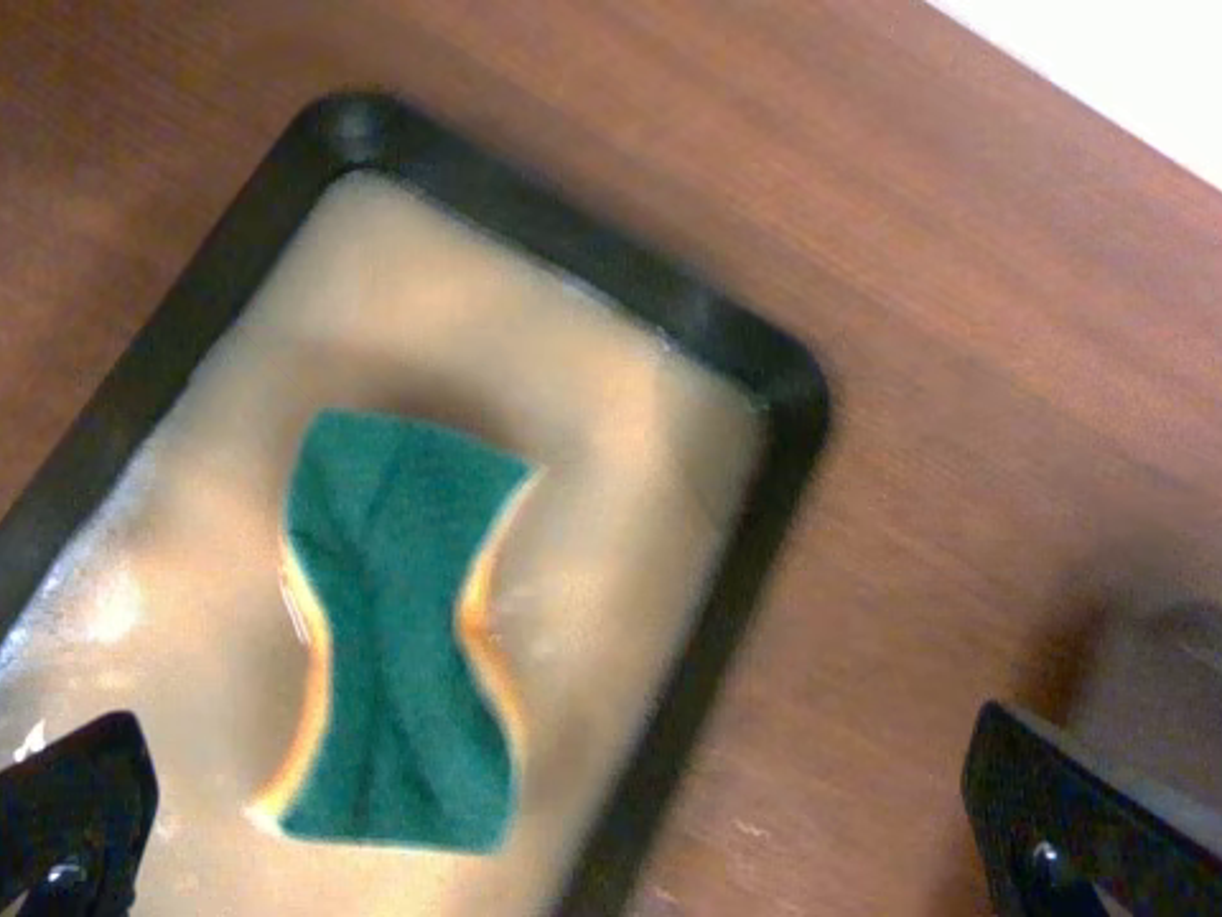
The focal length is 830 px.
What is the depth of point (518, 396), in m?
0.28
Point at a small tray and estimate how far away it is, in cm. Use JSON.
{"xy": [355, 131], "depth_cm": 26.5}
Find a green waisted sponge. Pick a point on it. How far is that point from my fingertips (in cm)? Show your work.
Where the fingertips would meet: at (554, 753), depth: about 9.5 cm
Green waisted sponge: at (395, 775), depth: about 21.7 cm
Ahead = object depth - fingertip depth = 21.7 - 9.5 = 12.2 cm
Right of the fingertips: about -4.3 cm
Down from the fingertips: about 4.9 cm
Distance = sqrt(ahead^2 + right^2 + down^2) = sqrt(12.2^2 + (-4.3)^2 + 4.9^2) = 13.8 cm
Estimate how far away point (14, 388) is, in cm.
25.1
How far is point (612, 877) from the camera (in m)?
0.23
